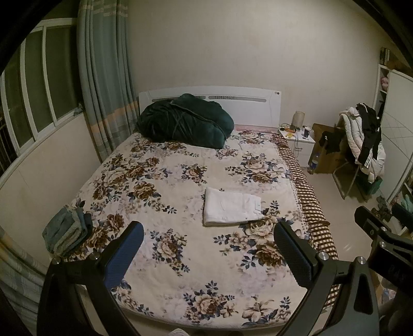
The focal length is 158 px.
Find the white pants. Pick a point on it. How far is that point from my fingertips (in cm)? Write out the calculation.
Where the fingertips would meet: at (207, 215), depth ≈ 13.1 cm
White pants: at (232, 209), depth ≈ 78.4 cm
Ahead = object depth - fingertip depth = 78.4 - 13.1 = 65.3 cm
Right of the fingertips ≈ 13.0 cm
Down from the fingertips ≈ 13.9 cm
Distance = sqrt(ahead^2 + right^2 + down^2) = sqrt(65.3^2 + 13.0^2 + 13.9^2) = 68.0 cm
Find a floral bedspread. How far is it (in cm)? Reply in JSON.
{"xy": [180, 258], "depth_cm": 58.4}
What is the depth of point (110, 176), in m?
0.992
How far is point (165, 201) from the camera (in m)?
0.833
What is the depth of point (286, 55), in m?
1.188
